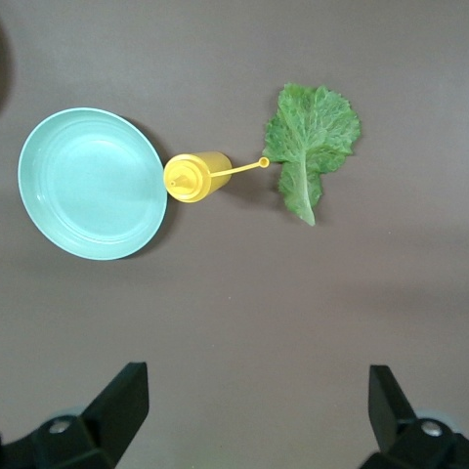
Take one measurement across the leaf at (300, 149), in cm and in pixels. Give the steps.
True span ≈ 13.8 cm
Edge pixels: (279, 191), (331, 92)
Span in pixels = sqrt((331 - 279)^2 + (191 - 92)^2) = 112 px
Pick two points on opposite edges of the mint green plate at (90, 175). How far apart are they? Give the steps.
True span ≈ 19.7 cm
Edge pixels: (92, 108), (92, 258)
Span in pixels = 258 - 108 = 150 px
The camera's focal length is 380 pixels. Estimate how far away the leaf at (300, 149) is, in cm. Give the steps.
Distance = focal length * true span / span in pixels = 380 * 13.8 / 112 = 46.8 cm
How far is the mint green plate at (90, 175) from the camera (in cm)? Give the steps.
Distance = focal length * true span / span in pixels = 380 * 19.7 / 150 = 49.9 cm
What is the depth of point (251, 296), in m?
0.546
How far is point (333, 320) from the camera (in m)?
0.550
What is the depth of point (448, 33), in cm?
45.3
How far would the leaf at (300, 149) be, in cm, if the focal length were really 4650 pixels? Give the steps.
Distance = focal length * true span / span in pixels = 4650 * 13.8 / 112 = 572.9 cm
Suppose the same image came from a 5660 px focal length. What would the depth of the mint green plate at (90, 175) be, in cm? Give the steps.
Distance = focal length * true span / span in pixels = 5660 * 19.7 / 150 = 743.3 cm
